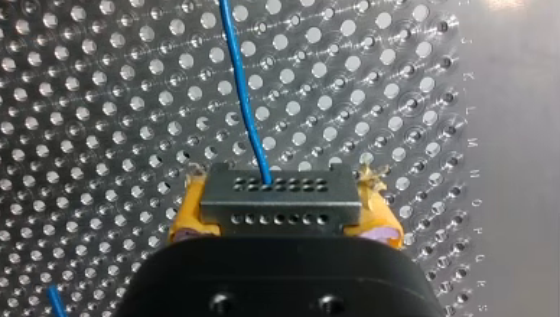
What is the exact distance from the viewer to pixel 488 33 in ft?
0.796

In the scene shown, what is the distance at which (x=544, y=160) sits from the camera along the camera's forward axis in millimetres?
261

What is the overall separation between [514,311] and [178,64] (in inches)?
11.02

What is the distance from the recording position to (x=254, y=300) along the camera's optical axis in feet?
0.240

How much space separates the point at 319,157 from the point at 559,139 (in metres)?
0.141

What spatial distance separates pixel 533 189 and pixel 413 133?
0.266ft

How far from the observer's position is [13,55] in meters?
0.285

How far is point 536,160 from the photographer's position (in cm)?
26.1

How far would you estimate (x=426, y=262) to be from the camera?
293 millimetres

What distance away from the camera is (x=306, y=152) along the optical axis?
27.9 centimetres

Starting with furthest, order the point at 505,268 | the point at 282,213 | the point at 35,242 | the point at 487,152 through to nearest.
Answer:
1. the point at 35,242
2. the point at 505,268
3. the point at 487,152
4. the point at 282,213

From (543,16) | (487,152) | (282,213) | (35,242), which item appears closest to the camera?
(282,213)

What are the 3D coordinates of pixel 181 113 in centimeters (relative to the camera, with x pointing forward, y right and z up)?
(28.3, -6.5, 3.0)

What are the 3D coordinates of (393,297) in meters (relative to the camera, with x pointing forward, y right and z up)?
(0.074, 0.019, -0.024)

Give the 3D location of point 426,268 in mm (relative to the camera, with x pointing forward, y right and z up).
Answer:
(294, 100, -75)

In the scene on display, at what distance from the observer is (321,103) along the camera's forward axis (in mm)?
268

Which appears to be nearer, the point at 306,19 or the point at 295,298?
the point at 295,298

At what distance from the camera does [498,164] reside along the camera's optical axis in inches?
10.45

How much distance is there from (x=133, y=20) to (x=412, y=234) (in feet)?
0.737

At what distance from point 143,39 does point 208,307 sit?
233 millimetres

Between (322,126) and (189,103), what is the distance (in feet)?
0.284

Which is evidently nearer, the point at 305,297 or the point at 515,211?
the point at 305,297

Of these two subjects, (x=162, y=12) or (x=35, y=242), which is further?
(x=35, y=242)
